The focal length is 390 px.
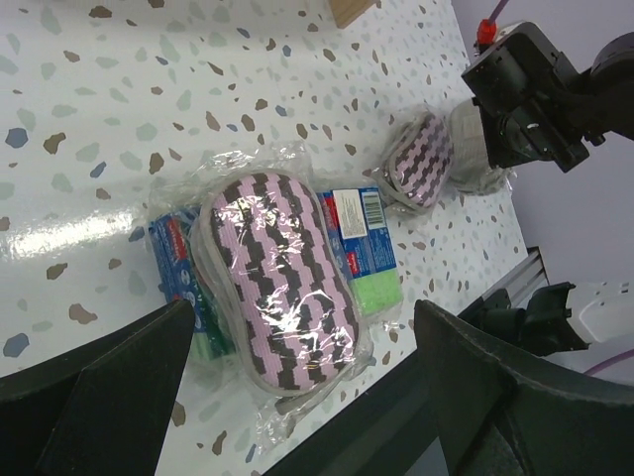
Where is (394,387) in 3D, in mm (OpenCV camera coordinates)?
(87, 178, 470)

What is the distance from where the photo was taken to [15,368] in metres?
0.252

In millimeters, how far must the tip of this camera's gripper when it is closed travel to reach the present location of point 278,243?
111

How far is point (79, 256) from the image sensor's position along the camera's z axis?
0.285 meters

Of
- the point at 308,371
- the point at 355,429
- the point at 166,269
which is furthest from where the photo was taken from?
the point at 355,429

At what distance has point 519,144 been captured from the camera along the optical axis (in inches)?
14.71

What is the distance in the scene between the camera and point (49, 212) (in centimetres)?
27.7

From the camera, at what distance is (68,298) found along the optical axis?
0.276m

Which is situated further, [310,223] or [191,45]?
[191,45]

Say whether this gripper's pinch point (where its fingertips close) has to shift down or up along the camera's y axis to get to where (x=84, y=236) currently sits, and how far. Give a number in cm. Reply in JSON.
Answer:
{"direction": "up", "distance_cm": 2.8}

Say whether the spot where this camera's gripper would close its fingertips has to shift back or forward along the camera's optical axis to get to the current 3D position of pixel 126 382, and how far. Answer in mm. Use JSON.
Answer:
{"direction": "back", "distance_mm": 52}

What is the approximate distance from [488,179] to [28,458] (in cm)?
61.3

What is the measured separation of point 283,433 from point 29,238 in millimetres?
270

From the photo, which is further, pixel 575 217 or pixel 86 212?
pixel 575 217

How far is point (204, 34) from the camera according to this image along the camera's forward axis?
38.5 centimetres

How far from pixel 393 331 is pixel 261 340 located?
28.3cm

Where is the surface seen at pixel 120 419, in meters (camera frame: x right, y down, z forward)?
(-0.050, 0.044, 0.093)

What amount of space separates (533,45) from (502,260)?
46.4 cm

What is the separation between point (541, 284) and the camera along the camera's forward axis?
2.602 feet

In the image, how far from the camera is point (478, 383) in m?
0.087

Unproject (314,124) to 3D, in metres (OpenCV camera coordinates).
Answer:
(-0.011, -0.139, 0.461)

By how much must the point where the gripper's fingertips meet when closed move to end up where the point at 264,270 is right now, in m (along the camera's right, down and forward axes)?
(-0.029, -0.006, 0.099)

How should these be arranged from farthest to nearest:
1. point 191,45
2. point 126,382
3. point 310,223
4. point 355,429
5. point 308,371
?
point 355,429 > point 191,45 > point 310,223 > point 308,371 > point 126,382

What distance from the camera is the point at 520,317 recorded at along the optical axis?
0.551 meters

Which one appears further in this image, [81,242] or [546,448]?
[81,242]

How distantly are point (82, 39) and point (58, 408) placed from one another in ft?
1.123

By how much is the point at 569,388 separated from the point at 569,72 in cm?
36.3
